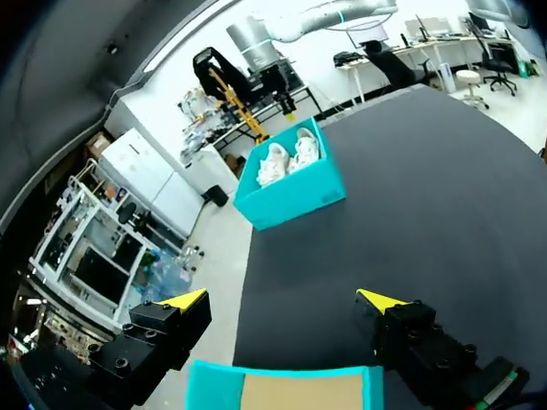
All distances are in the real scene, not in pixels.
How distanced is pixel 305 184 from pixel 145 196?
105.44 inches

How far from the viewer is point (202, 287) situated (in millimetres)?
1911

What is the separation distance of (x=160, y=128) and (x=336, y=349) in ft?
12.28

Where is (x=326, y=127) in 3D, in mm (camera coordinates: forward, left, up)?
(928, -256, 384)

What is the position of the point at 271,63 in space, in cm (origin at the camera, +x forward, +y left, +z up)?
(48.4, 1.1, 41.1)

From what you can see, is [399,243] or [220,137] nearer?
[399,243]

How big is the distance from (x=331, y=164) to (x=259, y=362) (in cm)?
49.2

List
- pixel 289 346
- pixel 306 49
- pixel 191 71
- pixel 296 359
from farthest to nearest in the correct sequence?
pixel 191 71
pixel 306 49
pixel 289 346
pixel 296 359

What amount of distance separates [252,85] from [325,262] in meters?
2.48

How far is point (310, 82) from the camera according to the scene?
2.69m

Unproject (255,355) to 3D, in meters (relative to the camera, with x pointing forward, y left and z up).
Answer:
(0.349, 0.044, -0.325)

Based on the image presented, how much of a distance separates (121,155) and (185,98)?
1472mm

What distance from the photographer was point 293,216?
1.944 feet

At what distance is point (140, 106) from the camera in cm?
262.7

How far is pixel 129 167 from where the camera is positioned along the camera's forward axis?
91.20 inches

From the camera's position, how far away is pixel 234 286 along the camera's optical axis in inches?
65.96

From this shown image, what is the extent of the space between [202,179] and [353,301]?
3.17m

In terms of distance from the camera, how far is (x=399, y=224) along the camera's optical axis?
378mm

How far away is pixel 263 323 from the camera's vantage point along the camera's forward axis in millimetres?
402

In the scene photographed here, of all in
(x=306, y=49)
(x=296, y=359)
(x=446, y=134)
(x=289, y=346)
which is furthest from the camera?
(x=306, y=49)

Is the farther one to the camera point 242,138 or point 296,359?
point 242,138

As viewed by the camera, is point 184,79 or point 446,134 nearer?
point 446,134

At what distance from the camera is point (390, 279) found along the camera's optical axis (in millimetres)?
315
